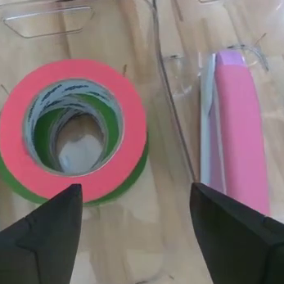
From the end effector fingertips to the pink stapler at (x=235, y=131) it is 15.7 centimetres.
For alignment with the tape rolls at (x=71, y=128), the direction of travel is left.
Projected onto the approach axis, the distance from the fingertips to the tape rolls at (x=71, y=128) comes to 18.4 centimetres.
